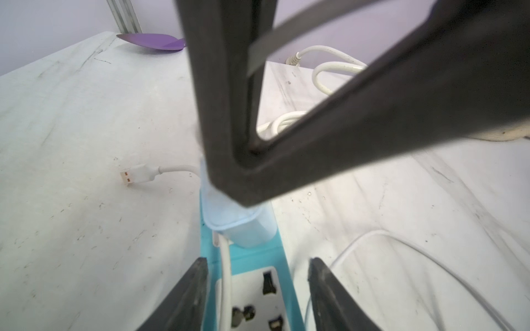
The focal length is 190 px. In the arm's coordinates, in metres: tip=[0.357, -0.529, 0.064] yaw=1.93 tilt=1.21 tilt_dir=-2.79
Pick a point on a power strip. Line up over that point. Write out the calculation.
Power strip: pixel (258, 306)
Spot straight below the gripper: (262, 268)
Offset right in the image: about -0.002 m
Offset up in the image: about -0.014 m
Image right, in the arm's axes = (cos(yaw), sin(yaw)) = (cos(1.93), sin(1.93)) = (-0.352, 0.936)
Image up, in the arm's axes = (-sin(yaw), cos(yaw)) = (-0.936, -0.352)
Move = offset right * image right + offset up * image up = -0.002 * (-0.352, 0.936) + (-0.014) * (-0.936, -0.352) = (0.014, 0.003) m
Goal = tip + move = (0.357, -0.529) + (0.014, 0.003) = (0.371, -0.526) m
Length of the move = sqrt(0.014^2 + 0.003^2) = 0.014 m
Lined up to begin with (within 0.02 m)? 0.014 < 0.02, so yes
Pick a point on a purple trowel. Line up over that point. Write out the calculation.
Purple trowel: pixel (174, 43)
Spot straight below the gripper: (262, 268)
Offset right in the image: about -0.168 m
Offset up in the image: about 0.379 m
Image right, in the arm's axes = (cos(yaw), sin(yaw)) = (cos(1.93), sin(1.93)) = (-0.352, 0.936)
Image up, in the arm's axes = (-sin(yaw), cos(yaw)) = (-0.936, -0.352)
Move = offset right * image right + offset up * image up = -0.168 * (-0.352, 0.936) + 0.379 * (-0.936, -0.352) = (-0.296, -0.291) m
Goal = tip + move = (0.357, -0.529) + (-0.296, -0.291) = (0.061, -0.820) m
Length of the move = sqrt((-0.296)^2 + (-0.291)^2) = 0.415 m
Lined up to begin with (within 0.02 m)? 0.415 >= 0.02, so no
